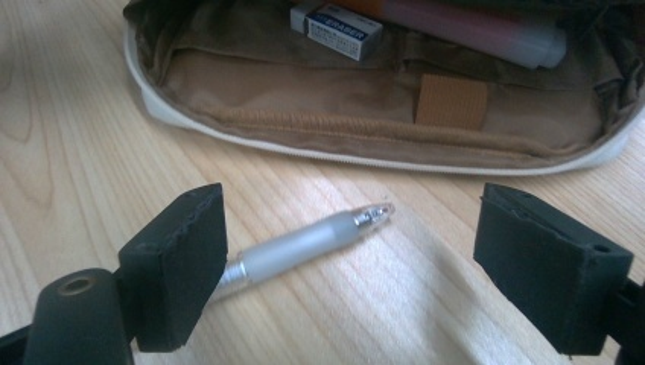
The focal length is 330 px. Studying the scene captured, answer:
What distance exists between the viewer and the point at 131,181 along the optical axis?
131 mm

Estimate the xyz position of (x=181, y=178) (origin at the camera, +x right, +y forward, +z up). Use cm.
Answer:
(-5.6, 13.1, 0.1)

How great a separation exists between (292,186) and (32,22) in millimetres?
181

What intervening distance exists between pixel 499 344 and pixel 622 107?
10.6cm

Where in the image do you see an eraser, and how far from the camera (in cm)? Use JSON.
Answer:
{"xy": [335, 23], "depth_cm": 14.8}

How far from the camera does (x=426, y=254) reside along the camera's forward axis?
115 millimetres

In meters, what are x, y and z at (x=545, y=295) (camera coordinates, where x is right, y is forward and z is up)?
(0.046, 0.068, -0.023)

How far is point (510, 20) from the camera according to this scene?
0.136 m

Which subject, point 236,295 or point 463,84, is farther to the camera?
point 463,84

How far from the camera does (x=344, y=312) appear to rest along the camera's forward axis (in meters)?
0.106

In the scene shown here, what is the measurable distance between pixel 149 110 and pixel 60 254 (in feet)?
0.205

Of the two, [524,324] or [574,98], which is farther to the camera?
[574,98]

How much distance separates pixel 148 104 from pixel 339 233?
3.64 inches

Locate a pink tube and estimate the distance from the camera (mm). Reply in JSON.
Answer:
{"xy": [473, 31], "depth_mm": 138}

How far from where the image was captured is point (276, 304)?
108mm

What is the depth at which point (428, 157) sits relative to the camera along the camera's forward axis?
0.410ft

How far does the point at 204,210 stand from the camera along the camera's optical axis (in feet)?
0.248

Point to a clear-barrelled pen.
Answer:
[305,248]

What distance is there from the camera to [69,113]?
149 mm
